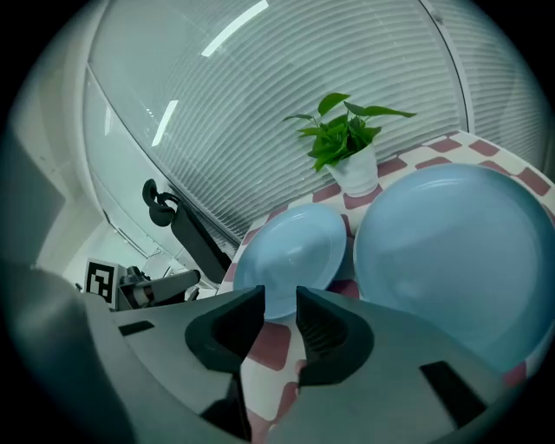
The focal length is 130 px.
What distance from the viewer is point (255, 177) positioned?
43.8cm

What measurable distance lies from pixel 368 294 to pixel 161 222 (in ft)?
2.68

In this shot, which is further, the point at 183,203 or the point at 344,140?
the point at 183,203

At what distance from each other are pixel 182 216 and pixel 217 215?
22.5cm

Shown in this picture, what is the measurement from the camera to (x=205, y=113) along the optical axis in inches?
11.95

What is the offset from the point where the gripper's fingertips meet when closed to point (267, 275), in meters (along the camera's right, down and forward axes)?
(-0.019, 0.055, 0.152)

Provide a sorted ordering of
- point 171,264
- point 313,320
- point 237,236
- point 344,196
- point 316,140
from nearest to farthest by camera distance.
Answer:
1. point 313,320
2. point 316,140
3. point 344,196
4. point 237,236
5. point 171,264

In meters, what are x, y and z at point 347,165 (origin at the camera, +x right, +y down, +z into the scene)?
(0.116, -0.100, 0.200)

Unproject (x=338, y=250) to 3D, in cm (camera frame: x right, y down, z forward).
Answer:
(8.3, 3.9, 17.4)

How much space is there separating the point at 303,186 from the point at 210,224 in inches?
19.83

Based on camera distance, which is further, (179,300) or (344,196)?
(344,196)

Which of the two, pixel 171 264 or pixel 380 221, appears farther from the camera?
pixel 171 264

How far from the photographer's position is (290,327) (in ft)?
0.51

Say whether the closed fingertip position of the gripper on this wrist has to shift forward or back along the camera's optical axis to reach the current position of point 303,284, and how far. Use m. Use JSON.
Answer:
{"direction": "forward", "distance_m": 0.086}

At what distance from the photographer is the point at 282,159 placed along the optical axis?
0.38m

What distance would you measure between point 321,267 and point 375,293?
9.6 cm

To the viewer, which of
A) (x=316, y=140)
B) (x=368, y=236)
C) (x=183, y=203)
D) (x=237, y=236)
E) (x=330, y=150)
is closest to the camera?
(x=368, y=236)

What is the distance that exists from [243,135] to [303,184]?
9.60 inches

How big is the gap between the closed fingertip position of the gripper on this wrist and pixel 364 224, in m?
0.14

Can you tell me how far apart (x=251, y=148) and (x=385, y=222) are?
0.40 m

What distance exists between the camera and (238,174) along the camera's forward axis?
44.4cm

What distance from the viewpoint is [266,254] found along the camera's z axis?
11.93 inches

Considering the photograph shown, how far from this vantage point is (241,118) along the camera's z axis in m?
0.31

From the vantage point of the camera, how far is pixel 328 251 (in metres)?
0.21

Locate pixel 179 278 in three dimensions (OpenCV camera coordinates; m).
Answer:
(-0.153, 0.084, 0.160)

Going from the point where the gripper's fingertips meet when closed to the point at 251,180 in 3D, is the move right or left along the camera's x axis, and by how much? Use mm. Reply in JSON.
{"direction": "left", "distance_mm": 94}

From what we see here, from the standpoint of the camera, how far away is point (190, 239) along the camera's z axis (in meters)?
0.51
